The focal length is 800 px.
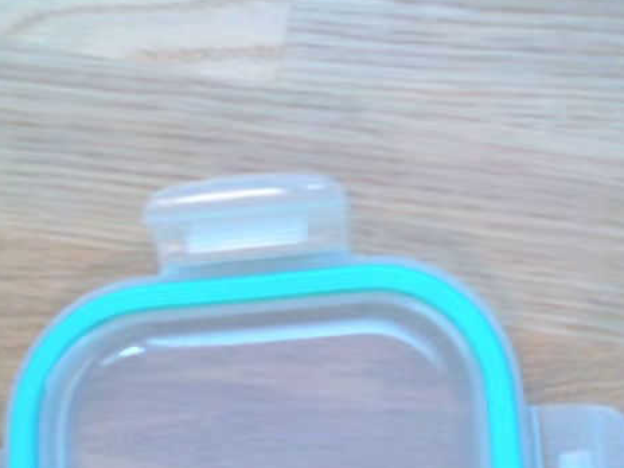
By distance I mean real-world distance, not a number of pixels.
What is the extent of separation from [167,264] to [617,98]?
125 millimetres

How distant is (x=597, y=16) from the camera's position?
21.3cm

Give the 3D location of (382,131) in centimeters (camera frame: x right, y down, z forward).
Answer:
(1.9, -2.7, 21.4)

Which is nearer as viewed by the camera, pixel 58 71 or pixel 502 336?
pixel 502 336

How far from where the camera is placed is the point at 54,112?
0.727 feet

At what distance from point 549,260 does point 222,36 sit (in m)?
0.105

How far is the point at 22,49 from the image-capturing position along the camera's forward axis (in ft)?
0.737

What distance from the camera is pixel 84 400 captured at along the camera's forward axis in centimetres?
20.7

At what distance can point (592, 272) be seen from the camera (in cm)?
20.5

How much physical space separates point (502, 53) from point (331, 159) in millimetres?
53

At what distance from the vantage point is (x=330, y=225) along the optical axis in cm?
21.1

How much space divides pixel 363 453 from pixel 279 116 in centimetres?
9.1

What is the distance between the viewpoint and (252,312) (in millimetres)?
207

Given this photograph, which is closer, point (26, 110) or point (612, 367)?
point (612, 367)

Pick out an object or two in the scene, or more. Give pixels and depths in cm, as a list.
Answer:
- lid (268, 455): 20.3 cm

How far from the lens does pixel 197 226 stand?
0.699ft

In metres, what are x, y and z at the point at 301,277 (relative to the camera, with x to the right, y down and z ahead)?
(-0.003, 0.011, 0.204)
